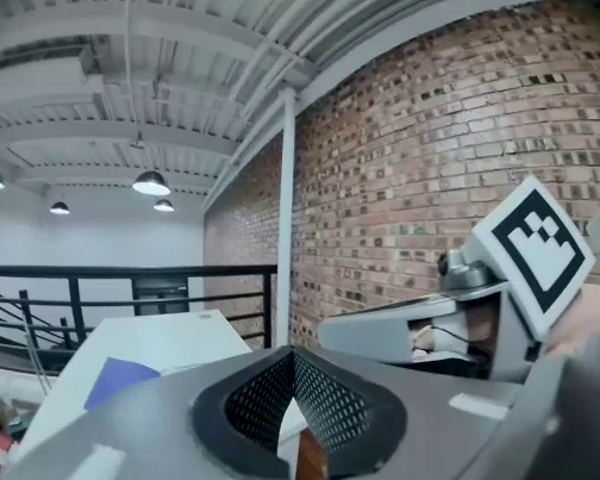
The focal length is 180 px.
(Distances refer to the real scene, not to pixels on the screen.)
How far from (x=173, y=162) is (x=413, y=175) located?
181.26 inches

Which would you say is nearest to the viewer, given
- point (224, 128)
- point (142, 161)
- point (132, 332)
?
point (132, 332)

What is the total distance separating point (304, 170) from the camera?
1467mm

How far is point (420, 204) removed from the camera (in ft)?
2.453

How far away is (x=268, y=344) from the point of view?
55.79 inches

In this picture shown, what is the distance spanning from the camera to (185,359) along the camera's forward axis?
17.00 inches

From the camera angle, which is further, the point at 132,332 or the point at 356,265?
the point at 356,265

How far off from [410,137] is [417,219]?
424 mm

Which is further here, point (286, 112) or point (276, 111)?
point (276, 111)

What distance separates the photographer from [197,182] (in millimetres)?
4323

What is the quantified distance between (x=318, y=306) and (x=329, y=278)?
0.239 metres

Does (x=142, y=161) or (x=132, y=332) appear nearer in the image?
(x=132, y=332)

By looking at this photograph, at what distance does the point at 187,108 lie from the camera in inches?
78.98

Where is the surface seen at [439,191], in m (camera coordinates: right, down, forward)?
(0.609, -0.226, 0.678)

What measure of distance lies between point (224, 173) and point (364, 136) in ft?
9.462

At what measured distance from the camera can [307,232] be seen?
1.383 meters

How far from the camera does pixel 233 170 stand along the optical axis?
10.008 feet

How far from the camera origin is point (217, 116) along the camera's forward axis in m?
2.266

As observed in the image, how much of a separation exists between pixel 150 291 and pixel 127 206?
114.88 inches

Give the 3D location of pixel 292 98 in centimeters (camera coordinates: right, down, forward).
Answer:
(-5.8, -125.6, 139.8)

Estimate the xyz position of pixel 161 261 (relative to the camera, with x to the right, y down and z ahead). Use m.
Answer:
(-4.519, 0.608, 4.951)

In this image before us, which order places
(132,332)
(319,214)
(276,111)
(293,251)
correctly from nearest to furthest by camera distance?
(132,332) < (319,214) < (293,251) < (276,111)

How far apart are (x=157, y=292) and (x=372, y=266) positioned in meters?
6.952
